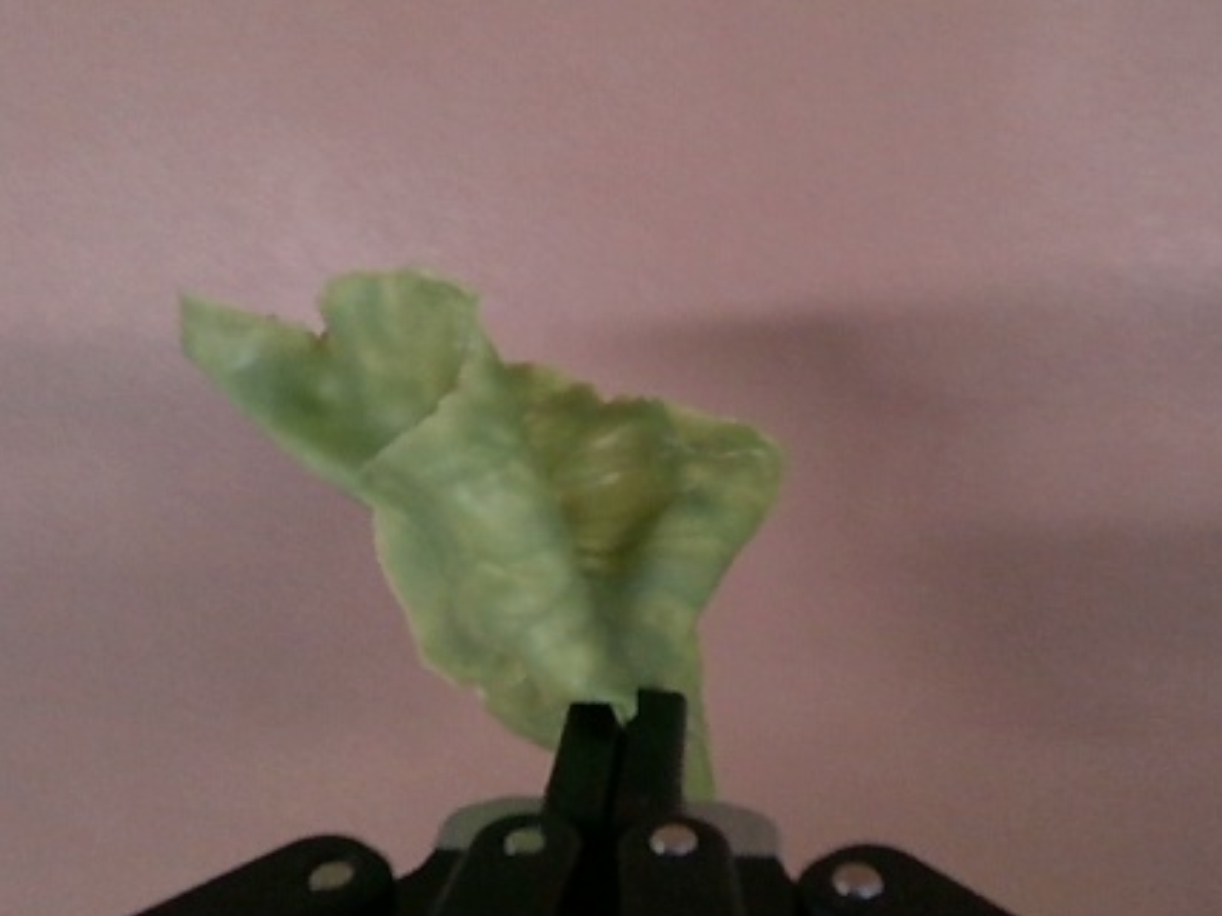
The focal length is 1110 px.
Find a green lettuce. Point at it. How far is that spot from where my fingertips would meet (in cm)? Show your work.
Where the fingertips would meet: at (626, 789), depth ≈ 16.4 cm
Green lettuce: at (562, 528), depth ≈ 15.5 cm
Forward = object depth − fingertip depth = 15.5 − 16.4 = -0.9 cm
Right of the fingertips ≈ -0.8 cm
Down from the fingertips ≈ -4.0 cm
Straight-line distance = √(forward² + right² + down²) = √((-0.9)² + (-0.8)² + (-4.0)²) = 4.2 cm
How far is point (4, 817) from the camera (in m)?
0.341
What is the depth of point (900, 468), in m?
0.320
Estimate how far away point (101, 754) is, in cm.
33.8
